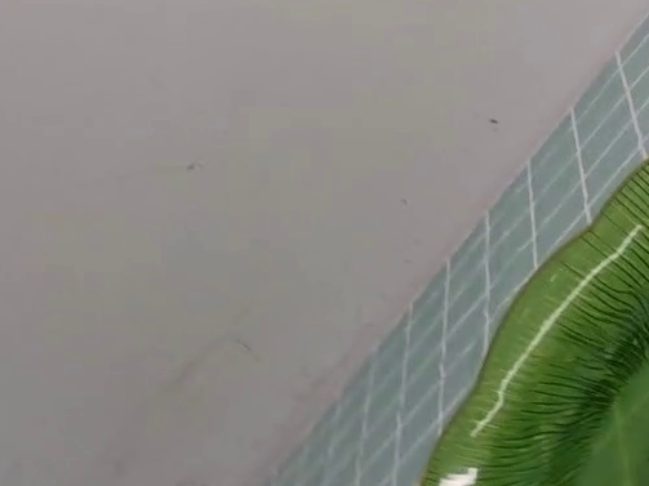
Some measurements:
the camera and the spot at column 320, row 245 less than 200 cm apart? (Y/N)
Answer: Y.
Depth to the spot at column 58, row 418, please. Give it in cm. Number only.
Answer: 96.0
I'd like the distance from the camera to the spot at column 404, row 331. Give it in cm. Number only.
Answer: 82.9
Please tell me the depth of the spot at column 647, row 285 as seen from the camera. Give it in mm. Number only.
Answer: 494
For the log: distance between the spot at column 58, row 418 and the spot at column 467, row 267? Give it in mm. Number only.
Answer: 370
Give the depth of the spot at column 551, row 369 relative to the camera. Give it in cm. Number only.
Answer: 51.4
